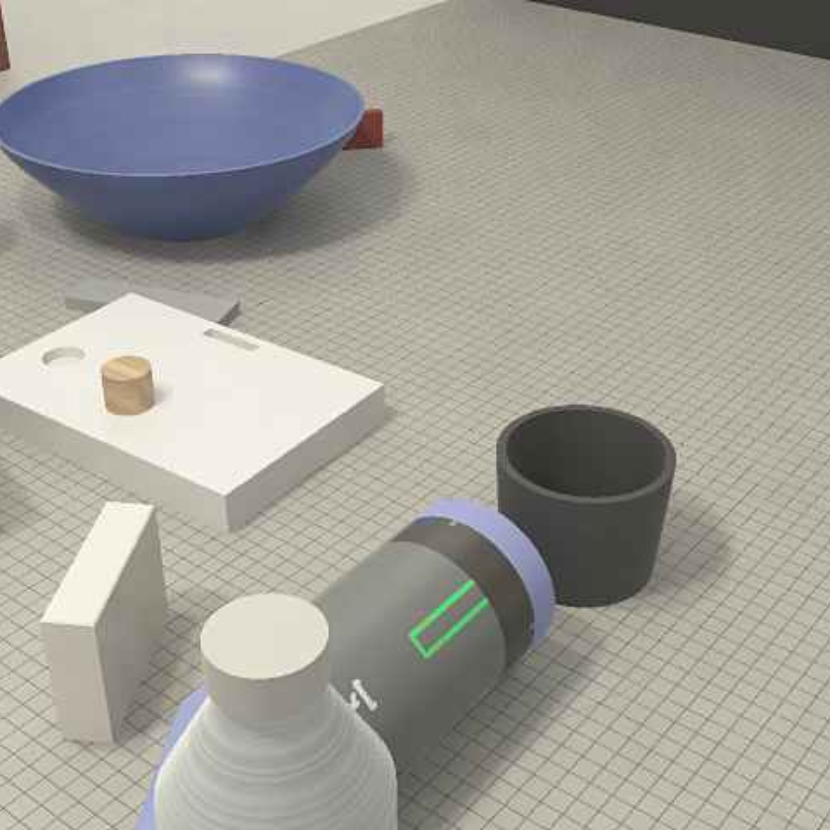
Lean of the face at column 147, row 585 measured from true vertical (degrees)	0
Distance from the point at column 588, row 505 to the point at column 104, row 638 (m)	0.197
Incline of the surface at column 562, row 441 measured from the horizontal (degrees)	86
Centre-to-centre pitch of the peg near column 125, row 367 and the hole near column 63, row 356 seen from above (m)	0.066
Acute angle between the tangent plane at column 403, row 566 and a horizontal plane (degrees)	4
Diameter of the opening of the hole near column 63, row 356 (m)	0.023
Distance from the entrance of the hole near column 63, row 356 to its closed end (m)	0.007
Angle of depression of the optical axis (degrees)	32
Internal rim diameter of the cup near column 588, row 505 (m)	0.069
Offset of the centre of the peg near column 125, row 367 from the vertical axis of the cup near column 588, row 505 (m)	0.240
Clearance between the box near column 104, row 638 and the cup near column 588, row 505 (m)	0.145
